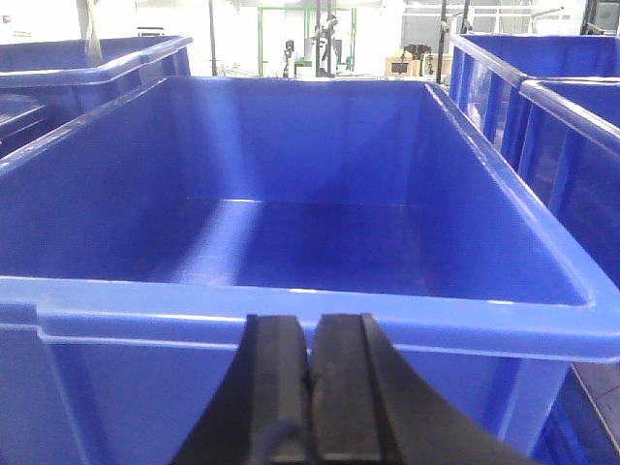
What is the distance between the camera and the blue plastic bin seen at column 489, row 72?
72.5 centimeters.
